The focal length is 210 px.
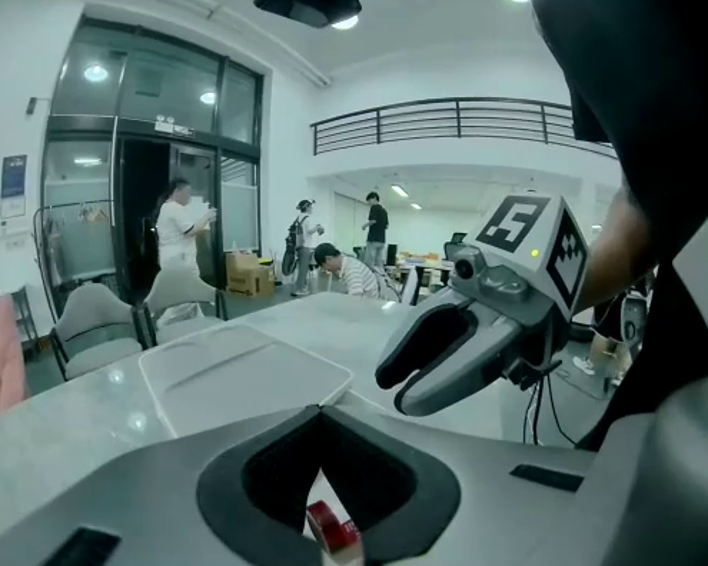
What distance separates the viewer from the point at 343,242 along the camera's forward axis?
7.26 m

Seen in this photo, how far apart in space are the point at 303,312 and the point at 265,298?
311.0cm

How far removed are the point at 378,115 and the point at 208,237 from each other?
14.099 feet

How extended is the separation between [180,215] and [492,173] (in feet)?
16.59

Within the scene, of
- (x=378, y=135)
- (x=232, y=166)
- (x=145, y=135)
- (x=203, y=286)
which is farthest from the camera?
(x=378, y=135)

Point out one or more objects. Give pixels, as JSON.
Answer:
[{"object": "grey marble table", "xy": [72, 428]}]

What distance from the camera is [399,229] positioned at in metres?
7.79

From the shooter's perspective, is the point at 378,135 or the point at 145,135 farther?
the point at 378,135

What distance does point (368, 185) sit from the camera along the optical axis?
6316 millimetres

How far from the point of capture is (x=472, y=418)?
301 mm

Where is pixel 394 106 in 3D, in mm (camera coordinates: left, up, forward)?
(-939, 3676, 3904)

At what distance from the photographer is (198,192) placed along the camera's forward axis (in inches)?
116.27

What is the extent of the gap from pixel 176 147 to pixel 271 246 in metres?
2.56

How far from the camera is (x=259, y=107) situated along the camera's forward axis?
12.125 ft

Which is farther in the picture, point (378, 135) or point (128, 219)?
point (378, 135)

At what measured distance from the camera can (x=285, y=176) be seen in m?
4.40

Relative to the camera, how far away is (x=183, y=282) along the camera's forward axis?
1255mm

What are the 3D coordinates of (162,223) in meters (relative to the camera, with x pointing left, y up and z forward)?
(1.593, 0.548, 1.385)
